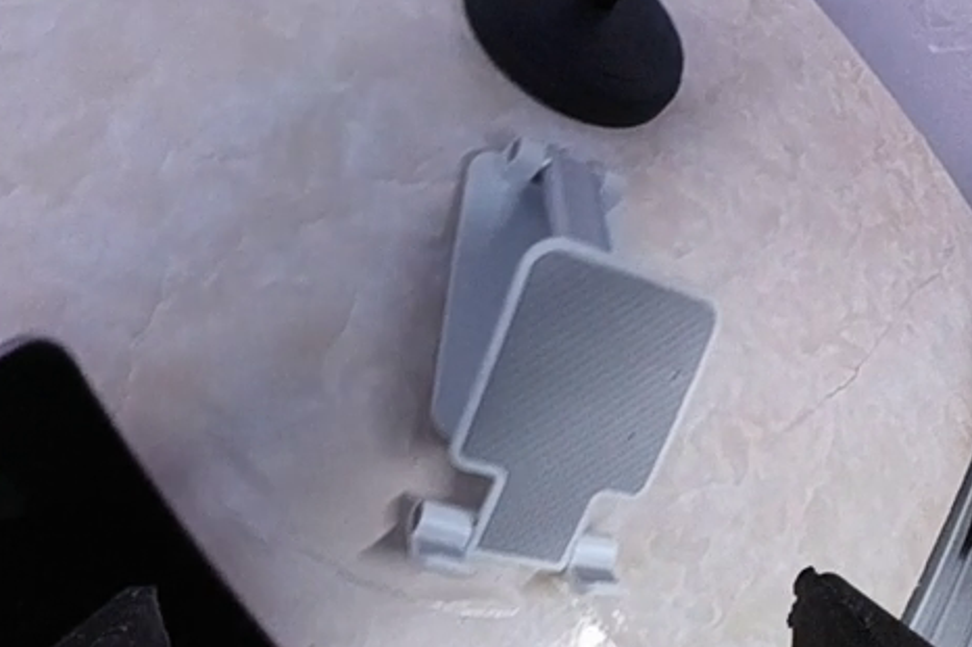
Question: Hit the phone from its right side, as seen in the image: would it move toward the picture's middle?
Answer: No

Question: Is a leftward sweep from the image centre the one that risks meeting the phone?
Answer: Yes

